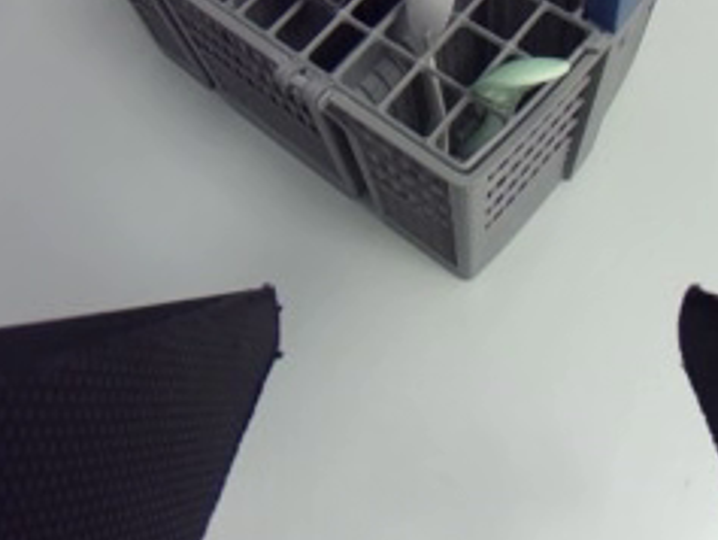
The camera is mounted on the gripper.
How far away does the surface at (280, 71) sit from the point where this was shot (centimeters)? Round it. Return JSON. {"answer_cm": 19}
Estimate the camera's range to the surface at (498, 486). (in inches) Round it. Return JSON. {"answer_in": 11}
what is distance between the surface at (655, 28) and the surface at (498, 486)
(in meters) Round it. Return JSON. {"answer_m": 0.23}
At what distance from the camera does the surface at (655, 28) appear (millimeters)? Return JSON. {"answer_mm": 309}
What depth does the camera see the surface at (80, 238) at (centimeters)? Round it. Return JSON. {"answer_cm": 33}
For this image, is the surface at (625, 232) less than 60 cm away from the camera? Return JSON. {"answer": true}
